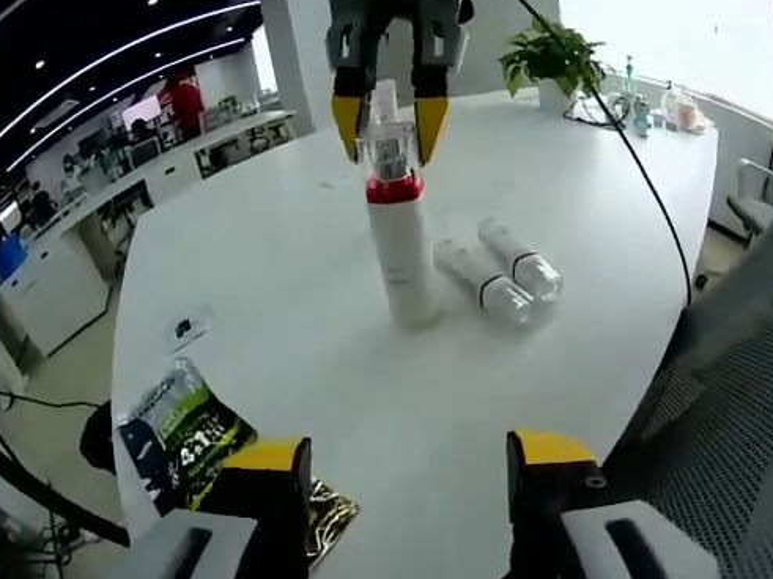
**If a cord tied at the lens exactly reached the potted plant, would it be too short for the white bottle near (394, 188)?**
No

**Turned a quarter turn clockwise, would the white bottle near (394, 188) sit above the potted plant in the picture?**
Yes

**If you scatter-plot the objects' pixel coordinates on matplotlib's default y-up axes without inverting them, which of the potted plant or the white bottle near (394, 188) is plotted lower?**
The potted plant

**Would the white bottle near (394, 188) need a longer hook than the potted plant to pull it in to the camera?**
No

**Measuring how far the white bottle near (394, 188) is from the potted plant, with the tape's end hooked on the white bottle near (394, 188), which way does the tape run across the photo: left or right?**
Right

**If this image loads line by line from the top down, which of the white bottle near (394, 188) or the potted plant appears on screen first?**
The potted plant

